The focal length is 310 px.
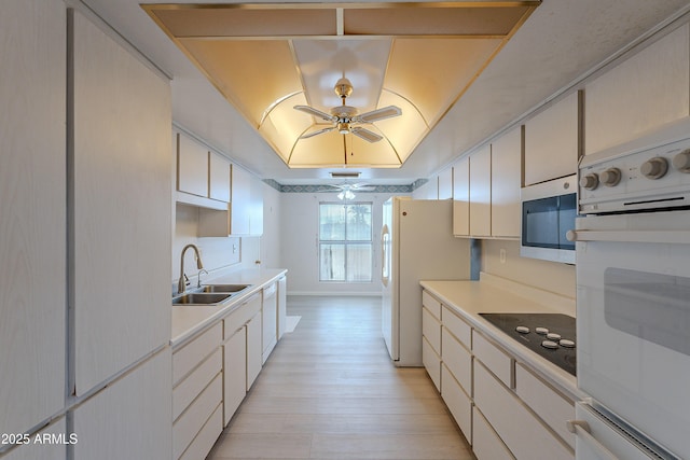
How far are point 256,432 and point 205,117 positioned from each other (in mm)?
2235

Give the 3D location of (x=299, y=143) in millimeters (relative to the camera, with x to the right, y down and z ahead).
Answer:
(-570, -1073, 3809)

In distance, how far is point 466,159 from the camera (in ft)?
9.83

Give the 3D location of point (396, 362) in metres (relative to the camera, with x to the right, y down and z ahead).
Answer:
(0.54, 1.40, 3.24)

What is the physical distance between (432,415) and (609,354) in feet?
6.10

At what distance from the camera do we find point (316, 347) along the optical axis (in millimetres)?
3703

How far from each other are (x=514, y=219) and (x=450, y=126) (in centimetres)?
82

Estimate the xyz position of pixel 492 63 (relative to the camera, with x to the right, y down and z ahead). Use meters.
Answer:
(0.69, -0.78, 1.43)

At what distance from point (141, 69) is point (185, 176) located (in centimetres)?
106

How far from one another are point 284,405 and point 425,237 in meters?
2.06

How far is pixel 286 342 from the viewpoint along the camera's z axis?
3.88 m

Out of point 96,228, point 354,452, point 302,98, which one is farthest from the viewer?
point 302,98

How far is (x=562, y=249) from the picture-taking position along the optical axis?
1.56 metres

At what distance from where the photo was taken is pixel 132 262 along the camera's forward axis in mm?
1198

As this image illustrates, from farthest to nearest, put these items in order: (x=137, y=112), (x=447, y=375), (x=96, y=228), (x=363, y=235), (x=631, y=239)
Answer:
(x=363, y=235) > (x=447, y=375) > (x=137, y=112) > (x=96, y=228) > (x=631, y=239)

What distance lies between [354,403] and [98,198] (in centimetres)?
233

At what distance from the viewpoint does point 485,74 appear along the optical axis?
5.04ft

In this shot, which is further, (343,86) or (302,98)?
(302,98)

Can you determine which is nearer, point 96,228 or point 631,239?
point 631,239

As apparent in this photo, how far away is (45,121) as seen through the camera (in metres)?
0.85

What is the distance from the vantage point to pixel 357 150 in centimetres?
390

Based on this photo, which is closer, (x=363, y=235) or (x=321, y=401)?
(x=321, y=401)

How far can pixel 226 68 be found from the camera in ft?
5.76
